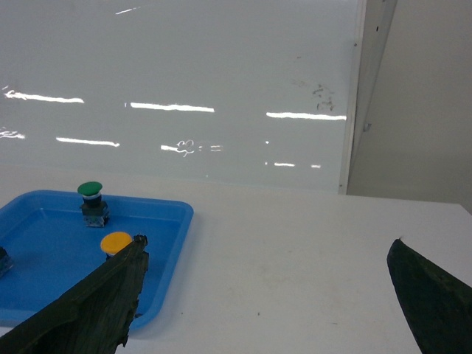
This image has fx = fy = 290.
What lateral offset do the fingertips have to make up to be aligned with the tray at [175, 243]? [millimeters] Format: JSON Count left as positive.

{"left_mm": 116}

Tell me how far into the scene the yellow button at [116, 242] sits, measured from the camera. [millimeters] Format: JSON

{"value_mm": 385}

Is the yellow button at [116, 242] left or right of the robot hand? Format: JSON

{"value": "left"}

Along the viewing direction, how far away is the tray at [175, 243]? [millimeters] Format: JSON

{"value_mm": 455}

